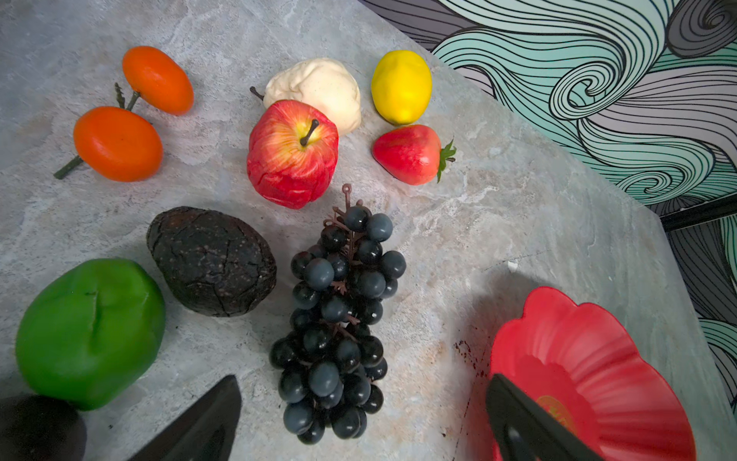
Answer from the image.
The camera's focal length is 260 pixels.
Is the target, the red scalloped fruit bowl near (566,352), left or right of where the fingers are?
right
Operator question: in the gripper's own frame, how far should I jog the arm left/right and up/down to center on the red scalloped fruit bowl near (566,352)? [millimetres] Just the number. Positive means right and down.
231, 156
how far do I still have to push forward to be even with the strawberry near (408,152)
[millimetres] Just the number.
208
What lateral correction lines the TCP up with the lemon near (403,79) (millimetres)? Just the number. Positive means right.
43
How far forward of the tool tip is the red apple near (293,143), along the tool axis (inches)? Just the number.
4.6
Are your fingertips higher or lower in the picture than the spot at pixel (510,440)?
Higher
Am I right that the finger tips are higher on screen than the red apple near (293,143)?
No
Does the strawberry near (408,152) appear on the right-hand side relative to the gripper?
Yes
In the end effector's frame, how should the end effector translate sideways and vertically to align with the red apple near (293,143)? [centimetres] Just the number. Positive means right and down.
-4.7, -6.2
